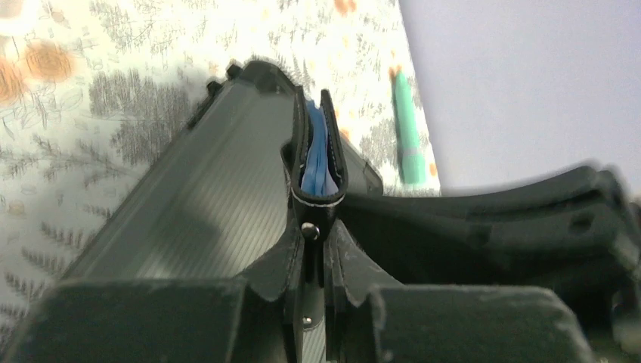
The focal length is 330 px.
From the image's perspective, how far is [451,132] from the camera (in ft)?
2.498

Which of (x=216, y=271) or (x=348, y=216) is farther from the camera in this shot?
(x=216, y=271)

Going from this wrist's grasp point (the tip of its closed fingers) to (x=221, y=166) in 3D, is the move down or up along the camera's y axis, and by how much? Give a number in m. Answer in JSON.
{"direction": "up", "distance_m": 0.032}

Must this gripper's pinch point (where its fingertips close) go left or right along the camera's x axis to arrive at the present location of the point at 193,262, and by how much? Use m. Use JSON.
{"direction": "left", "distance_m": 0.084}

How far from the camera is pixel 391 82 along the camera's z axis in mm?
670

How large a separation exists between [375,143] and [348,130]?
7.9 cm

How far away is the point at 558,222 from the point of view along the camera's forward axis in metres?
0.120

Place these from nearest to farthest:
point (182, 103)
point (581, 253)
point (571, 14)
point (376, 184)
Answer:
point (581, 253) < point (182, 103) < point (376, 184) < point (571, 14)

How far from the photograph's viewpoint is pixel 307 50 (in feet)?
1.594

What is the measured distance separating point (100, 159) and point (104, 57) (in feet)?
0.299

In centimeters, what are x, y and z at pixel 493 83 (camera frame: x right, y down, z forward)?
(36.3, -21.5, 68.4)

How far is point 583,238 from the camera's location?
0.355ft

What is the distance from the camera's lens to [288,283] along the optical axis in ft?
0.245

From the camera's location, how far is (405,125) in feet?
2.132

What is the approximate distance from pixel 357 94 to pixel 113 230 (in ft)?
1.497

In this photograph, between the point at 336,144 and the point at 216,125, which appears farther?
the point at 216,125

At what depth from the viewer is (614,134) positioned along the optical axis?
584 millimetres

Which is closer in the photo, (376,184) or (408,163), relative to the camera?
(376,184)

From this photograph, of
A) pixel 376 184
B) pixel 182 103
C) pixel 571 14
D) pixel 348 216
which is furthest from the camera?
pixel 571 14

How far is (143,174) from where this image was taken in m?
0.295

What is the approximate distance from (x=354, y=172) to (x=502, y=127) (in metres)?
0.502

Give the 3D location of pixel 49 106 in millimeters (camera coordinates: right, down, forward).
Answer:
(-212, -61, 250)

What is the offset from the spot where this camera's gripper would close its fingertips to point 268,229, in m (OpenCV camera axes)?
(-0.041, 0.017, 0.113)

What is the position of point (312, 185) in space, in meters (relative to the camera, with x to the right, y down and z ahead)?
(-0.003, 0.000, 0.109)

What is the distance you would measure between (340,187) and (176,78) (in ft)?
0.955

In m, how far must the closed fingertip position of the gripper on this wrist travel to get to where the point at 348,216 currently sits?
0.023

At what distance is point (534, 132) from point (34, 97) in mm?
775
